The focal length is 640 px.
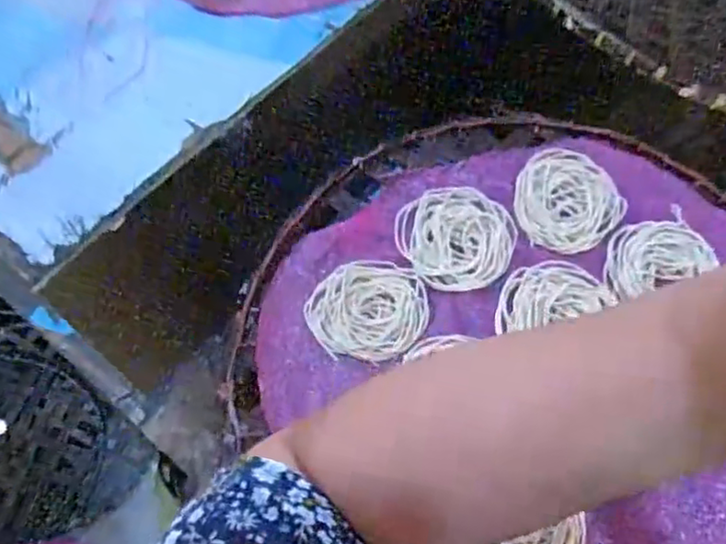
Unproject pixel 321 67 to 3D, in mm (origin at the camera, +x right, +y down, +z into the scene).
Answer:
(-28, -142, 458)

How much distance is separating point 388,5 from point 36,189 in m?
0.28

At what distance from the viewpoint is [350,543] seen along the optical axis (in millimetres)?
217

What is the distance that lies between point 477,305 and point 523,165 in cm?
11.6

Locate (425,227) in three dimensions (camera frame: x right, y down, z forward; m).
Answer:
(0.043, -0.029, 0.427)

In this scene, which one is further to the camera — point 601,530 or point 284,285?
point 284,285

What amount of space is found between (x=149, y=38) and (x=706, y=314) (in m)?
0.42

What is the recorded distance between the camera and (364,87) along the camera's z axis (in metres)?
0.47

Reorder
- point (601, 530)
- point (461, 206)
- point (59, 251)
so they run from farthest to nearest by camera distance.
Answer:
point (461, 206) → point (59, 251) → point (601, 530)

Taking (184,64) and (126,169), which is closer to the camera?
(126,169)

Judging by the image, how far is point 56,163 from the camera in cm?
41.3

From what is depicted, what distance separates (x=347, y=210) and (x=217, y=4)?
0.604 feet

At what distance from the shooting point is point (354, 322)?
0.39 meters

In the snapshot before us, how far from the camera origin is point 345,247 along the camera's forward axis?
1.411ft

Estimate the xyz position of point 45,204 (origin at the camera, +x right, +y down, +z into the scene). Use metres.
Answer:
(-0.193, -0.040, 0.399)

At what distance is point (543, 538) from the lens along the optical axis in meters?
0.34

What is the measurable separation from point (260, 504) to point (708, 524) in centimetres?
27.0

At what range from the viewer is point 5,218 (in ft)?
1.29

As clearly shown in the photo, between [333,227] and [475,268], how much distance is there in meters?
0.10

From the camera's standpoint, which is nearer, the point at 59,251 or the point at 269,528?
the point at 269,528

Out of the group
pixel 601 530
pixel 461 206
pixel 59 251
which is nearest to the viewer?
pixel 601 530

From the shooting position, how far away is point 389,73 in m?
0.48

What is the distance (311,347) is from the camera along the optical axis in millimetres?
387
